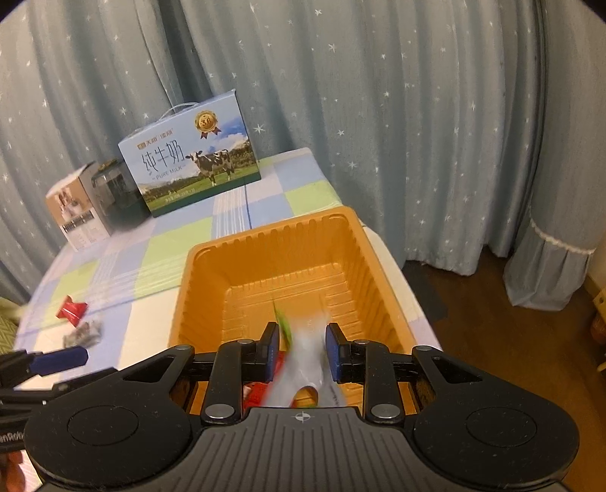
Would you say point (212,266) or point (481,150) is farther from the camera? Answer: Looks like point (481,150).
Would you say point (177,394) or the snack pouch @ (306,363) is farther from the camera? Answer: Looks like the snack pouch @ (306,363).
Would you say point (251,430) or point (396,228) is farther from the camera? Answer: Looks like point (396,228).
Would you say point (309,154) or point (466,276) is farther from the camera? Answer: Looks like point (466,276).
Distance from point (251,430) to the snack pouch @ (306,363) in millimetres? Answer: It's about 223 mm.
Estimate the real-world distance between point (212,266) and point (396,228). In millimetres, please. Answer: Close to 918 mm.
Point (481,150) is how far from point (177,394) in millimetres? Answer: Best guess: 1080 mm.
